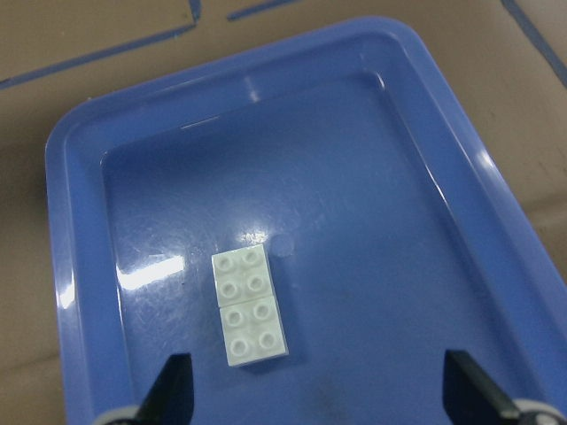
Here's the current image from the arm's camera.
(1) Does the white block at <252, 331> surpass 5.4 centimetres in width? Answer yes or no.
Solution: no
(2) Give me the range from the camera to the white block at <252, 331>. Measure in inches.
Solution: The white block at <252, 331> sits about 8.9 inches away.
